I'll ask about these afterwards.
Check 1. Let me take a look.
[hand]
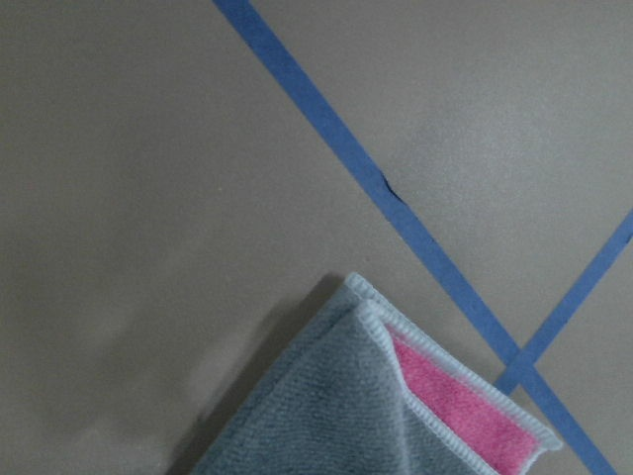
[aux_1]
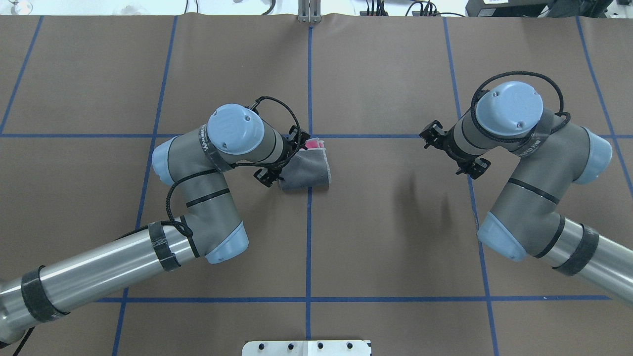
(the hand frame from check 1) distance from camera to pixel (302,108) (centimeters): 16.3
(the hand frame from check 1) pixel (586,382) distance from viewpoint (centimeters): 21.1
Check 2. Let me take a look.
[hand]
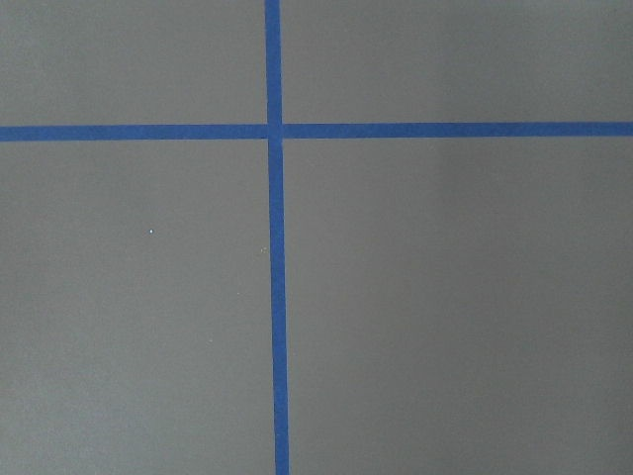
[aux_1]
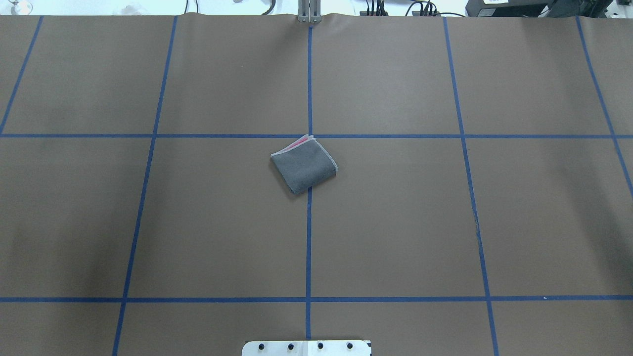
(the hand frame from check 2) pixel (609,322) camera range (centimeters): 33.6
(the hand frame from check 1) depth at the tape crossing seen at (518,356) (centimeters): 19.8
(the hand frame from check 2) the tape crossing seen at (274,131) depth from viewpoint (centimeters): 31.3
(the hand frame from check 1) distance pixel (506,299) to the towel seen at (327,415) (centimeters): 9.1
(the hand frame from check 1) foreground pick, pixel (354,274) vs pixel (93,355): pixel (93,355)
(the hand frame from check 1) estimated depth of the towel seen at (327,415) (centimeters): 16.3
